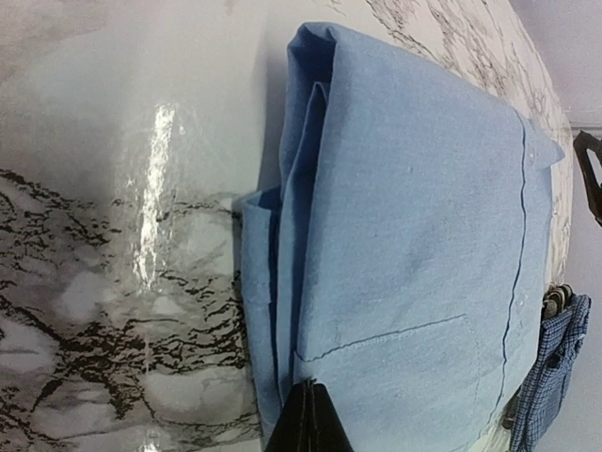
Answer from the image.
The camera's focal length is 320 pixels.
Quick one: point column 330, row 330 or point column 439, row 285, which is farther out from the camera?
Point column 439, row 285

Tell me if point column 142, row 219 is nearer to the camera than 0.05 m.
No

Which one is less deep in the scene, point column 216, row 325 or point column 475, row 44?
Point column 216, row 325

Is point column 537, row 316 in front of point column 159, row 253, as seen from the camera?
No

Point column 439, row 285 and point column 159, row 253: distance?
0.108 m

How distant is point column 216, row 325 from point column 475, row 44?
0.235 m

